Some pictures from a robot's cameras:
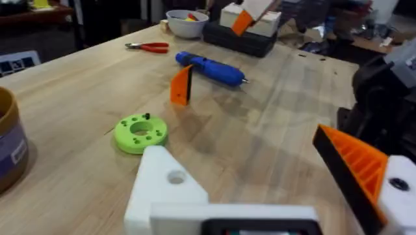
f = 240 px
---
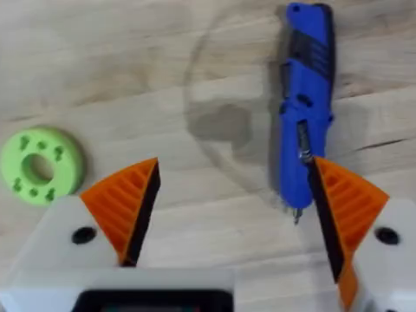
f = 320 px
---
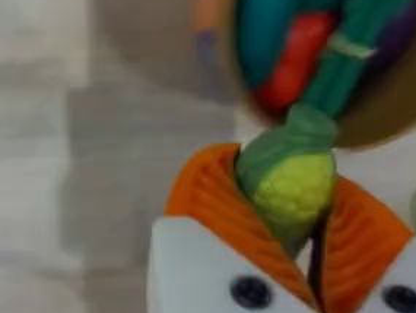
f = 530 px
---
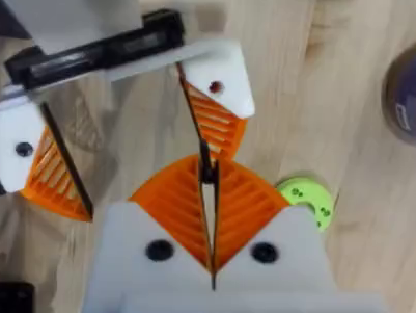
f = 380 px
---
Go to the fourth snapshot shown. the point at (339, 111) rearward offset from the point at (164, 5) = 8 centimeters.
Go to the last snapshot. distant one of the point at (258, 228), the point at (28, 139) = The point at (28, 139).
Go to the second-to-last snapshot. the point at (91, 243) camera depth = 36 centimeters.
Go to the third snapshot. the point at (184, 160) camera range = 37 centimeters.
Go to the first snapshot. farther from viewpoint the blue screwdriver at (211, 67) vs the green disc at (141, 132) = The blue screwdriver.
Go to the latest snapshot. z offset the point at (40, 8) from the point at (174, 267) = 3 centimeters.
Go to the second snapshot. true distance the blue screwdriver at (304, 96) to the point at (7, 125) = 33 centimeters.
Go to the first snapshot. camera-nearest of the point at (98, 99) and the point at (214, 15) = The point at (98, 99).
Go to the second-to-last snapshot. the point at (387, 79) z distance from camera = 34 centimeters.
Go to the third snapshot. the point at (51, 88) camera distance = 34 centimeters.
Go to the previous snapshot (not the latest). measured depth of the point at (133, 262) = 37 centimeters.
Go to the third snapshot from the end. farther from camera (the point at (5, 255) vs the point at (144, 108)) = The point at (5, 255).
